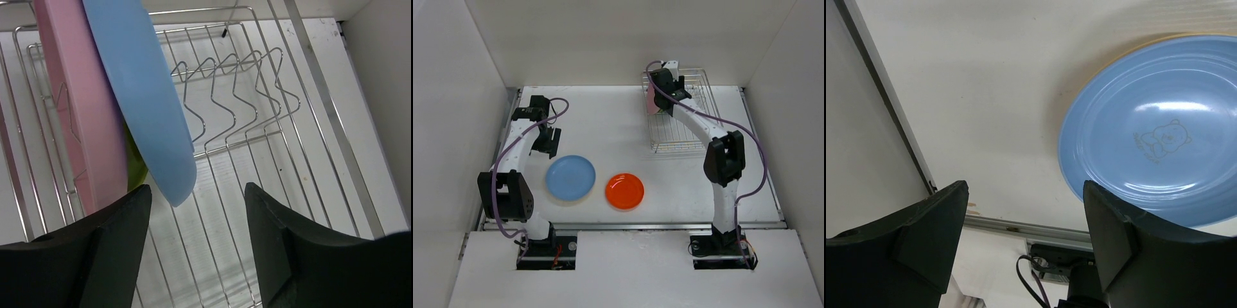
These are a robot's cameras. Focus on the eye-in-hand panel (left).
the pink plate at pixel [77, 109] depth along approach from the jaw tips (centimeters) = 1
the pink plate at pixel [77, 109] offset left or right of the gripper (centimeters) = left 5
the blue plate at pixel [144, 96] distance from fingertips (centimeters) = 6
